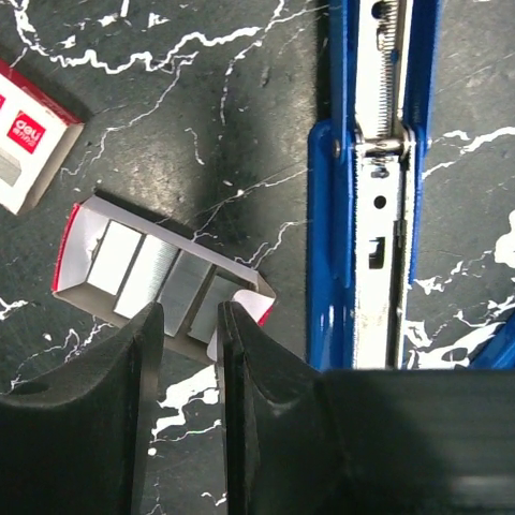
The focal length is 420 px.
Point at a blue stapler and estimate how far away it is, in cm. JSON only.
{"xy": [366, 152], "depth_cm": 11.7}
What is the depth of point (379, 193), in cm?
12.0
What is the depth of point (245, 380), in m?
0.08
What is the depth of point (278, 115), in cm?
13.9
